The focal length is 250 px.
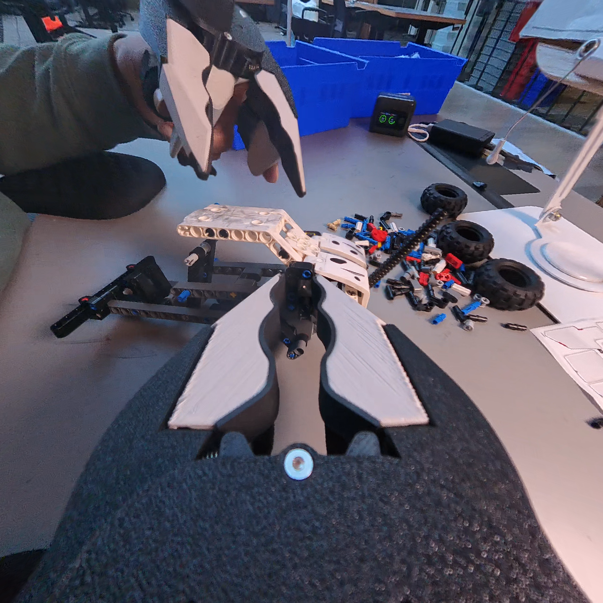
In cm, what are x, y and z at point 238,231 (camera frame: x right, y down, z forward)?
(-3.6, -3.9, 14.2)

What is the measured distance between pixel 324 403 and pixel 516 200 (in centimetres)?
47.8

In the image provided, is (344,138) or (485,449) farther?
(344,138)

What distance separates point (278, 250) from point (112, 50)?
0.257m

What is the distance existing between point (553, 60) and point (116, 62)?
1.320 feet

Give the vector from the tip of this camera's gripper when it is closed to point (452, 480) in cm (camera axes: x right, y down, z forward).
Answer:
(3.1, 5.2, -10.0)

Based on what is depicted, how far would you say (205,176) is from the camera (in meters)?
0.148

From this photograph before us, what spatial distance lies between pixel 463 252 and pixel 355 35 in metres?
3.957

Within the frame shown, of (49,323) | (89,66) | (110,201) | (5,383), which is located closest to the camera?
(5,383)

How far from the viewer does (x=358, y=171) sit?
15.94 inches

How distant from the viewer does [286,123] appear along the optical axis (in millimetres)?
191

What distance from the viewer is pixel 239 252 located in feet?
0.877

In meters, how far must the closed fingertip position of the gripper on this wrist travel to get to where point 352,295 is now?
0.032

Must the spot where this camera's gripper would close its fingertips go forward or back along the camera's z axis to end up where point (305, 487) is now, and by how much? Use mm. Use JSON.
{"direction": "back", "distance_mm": 104}

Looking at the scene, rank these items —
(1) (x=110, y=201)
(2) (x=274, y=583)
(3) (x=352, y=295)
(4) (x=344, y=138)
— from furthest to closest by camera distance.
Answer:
(4) (x=344, y=138) > (1) (x=110, y=201) > (3) (x=352, y=295) > (2) (x=274, y=583)

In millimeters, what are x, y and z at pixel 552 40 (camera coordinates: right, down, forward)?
(235, -245, 237)

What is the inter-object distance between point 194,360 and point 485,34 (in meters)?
6.327

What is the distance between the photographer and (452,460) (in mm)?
56

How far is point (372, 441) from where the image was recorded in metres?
0.059

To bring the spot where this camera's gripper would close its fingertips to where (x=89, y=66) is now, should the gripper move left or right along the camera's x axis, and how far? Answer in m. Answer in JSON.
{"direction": "left", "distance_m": 0.189}

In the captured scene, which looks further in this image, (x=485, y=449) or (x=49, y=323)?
(x=49, y=323)

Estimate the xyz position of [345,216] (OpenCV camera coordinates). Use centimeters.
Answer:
(5.6, -10.9, 32.4)

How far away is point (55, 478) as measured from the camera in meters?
0.140

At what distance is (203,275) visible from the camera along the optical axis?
0.180 m

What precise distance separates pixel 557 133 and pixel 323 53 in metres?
4.003

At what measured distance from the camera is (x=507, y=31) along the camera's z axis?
3612 millimetres

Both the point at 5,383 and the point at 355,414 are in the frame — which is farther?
the point at 5,383
